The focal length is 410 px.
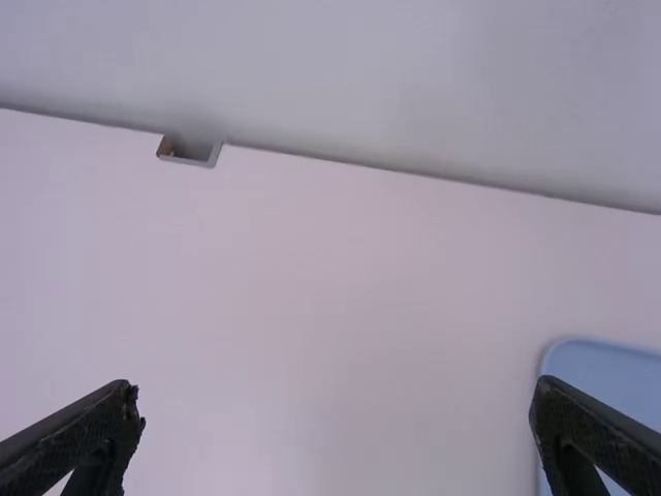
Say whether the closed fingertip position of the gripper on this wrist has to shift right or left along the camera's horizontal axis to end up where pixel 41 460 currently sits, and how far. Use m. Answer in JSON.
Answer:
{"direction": "left", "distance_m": 0.048}

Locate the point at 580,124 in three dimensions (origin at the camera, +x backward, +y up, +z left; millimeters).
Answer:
(-344, 110, -214)

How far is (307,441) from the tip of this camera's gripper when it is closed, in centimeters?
25.1

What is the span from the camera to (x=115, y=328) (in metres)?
0.35

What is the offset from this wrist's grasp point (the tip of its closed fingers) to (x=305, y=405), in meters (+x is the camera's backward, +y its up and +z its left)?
(-0.233, -0.089, 0.022)

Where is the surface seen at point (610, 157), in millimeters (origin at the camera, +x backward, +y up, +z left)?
(-370, 88, -258)

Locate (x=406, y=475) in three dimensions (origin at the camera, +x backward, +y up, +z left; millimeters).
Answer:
(-308, -171, -57)

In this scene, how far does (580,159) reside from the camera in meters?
0.38

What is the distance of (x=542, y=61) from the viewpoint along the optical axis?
0.30 metres

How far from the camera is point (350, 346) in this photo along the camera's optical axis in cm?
34.7

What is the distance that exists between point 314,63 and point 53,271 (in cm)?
30.3

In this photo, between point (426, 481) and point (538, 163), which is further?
point (538, 163)

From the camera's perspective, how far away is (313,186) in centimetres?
41.0

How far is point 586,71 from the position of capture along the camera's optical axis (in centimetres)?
30.0

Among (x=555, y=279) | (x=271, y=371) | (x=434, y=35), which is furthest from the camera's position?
(x=555, y=279)

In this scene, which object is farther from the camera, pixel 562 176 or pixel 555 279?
pixel 562 176

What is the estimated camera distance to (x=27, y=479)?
63mm

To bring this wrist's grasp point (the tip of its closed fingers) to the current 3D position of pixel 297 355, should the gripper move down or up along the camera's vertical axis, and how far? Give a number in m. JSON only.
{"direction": "down", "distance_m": 0.052}

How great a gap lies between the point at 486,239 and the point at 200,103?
317mm

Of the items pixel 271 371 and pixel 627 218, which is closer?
pixel 271 371

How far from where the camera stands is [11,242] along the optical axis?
1.257 feet

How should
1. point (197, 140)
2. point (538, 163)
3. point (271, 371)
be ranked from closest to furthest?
point (271, 371), point (538, 163), point (197, 140)

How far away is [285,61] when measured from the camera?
348mm

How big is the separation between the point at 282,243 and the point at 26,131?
12.41 inches

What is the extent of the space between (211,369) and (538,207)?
34.5 centimetres

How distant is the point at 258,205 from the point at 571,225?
1.009 ft

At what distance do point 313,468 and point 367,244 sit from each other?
0.20 metres
